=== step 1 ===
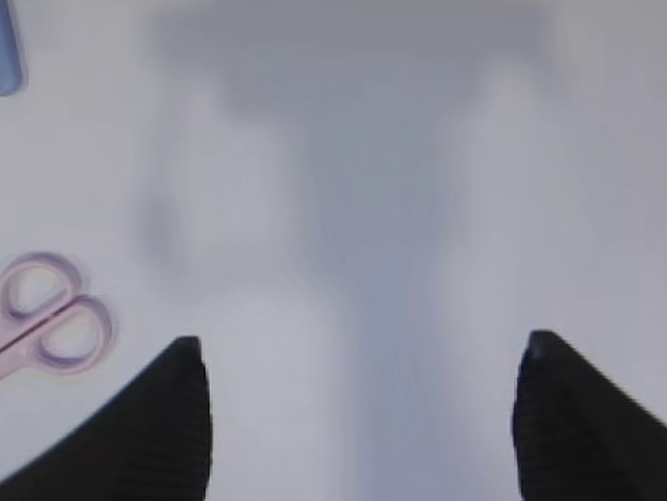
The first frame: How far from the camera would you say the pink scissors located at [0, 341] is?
31.3 centimetres
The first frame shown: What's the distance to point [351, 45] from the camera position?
30.6 centimetres
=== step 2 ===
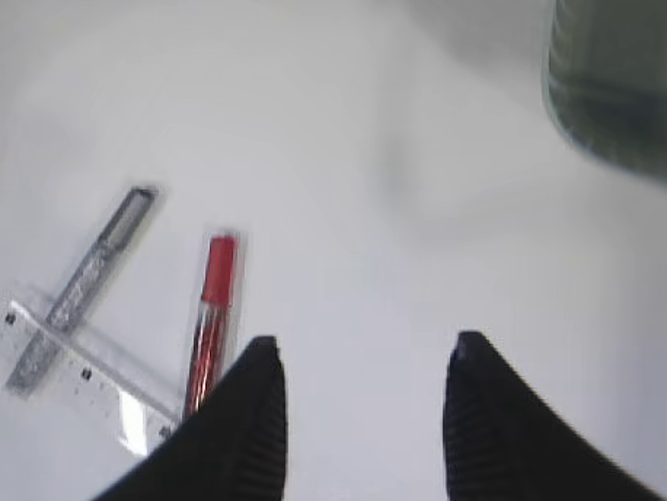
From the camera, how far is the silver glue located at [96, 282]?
37.2 centimetres
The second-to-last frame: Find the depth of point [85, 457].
8.4 centimetres
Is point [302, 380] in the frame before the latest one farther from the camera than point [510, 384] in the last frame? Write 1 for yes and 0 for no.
1
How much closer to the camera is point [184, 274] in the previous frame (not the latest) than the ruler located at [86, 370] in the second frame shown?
6.8 centimetres
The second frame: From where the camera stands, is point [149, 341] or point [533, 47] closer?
point [533, 47]
